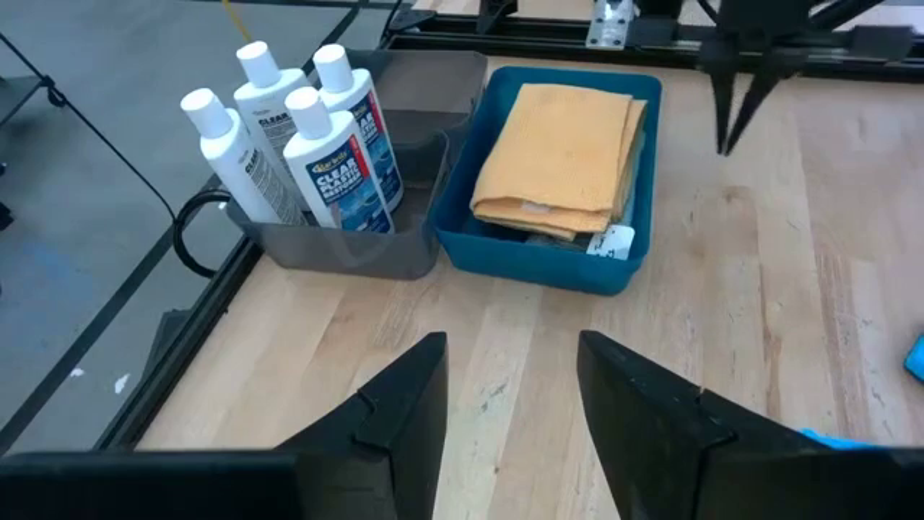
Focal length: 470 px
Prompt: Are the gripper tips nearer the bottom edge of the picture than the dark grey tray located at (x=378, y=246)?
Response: Yes

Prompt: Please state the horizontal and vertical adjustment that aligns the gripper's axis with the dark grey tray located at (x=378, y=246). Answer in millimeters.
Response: Left 89 millimeters / down 72 millimeters

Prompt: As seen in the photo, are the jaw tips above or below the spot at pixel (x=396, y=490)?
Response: Above

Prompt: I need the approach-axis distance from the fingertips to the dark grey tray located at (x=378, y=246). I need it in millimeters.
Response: 301 millimeters

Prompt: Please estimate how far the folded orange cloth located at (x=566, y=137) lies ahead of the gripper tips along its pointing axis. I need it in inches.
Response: 14.8 inches

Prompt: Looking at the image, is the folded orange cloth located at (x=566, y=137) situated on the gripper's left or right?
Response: Right

